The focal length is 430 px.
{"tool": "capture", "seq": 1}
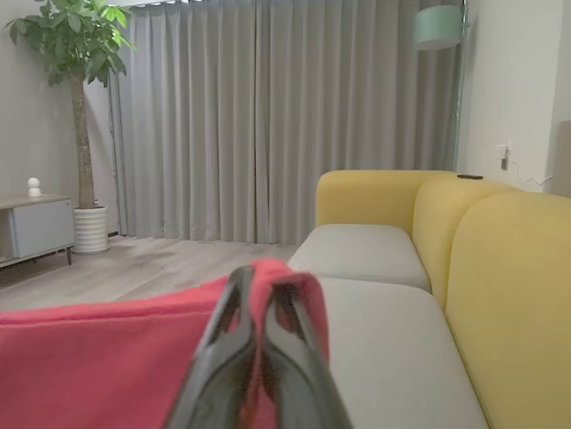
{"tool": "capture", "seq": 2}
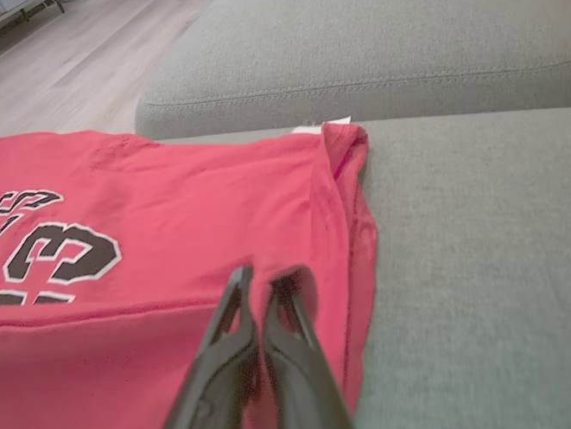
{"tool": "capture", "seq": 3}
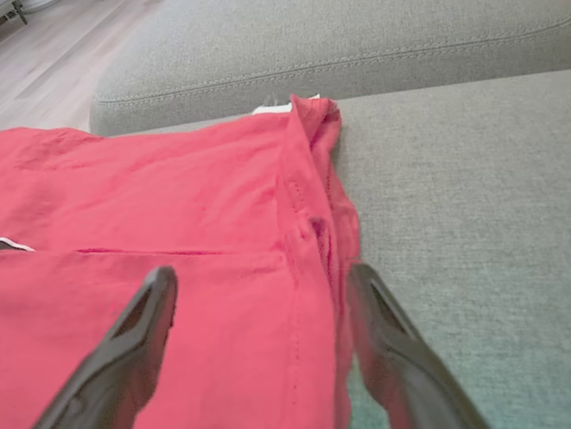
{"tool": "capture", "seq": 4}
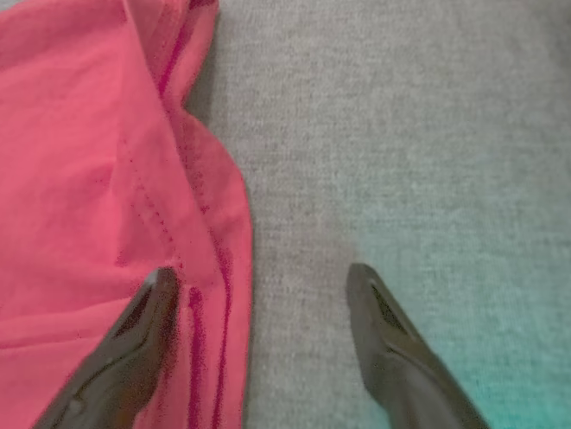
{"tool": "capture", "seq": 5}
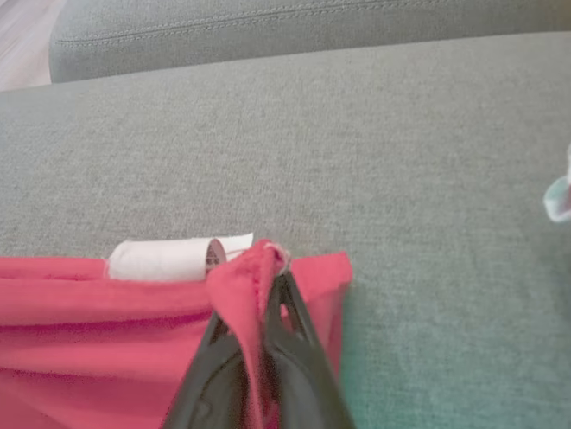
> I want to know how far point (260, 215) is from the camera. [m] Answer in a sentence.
The camera is 0.18 metres from point (260, 215).
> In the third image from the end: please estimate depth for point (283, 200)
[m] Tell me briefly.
Maybe 0.18 metres.
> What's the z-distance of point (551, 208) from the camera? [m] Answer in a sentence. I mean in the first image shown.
The camera is 0.88 metres from point (551, 208).
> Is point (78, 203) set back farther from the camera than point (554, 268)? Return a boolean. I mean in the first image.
true
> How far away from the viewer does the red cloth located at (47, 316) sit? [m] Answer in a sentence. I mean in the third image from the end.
That's 0.16 metres.
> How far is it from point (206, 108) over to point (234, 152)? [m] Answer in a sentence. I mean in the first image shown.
It comes to 0.43 metres.
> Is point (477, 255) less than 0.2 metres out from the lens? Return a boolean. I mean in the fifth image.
true
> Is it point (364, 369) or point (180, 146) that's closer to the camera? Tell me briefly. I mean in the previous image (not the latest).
Point (364, 369).
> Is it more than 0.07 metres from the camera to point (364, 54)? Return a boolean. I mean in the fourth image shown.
true
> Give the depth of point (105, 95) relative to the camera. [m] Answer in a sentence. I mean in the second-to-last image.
It's about 0.13 metres away.
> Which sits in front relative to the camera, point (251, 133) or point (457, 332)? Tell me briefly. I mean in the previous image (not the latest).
Going with point (457, 332).
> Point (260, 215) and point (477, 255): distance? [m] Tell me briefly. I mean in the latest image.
Estimated: 0.08 metres.
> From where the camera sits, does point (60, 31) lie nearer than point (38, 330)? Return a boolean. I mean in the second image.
false
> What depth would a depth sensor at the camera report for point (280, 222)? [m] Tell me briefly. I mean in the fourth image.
0.11 metres.
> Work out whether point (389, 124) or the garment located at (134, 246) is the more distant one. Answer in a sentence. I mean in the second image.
Point (389, 124) lies farther out.
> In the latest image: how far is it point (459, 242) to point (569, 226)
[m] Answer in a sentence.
That's roughly 0.04 metres.
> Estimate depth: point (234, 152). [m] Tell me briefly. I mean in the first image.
Estimated at 3.59 metres.
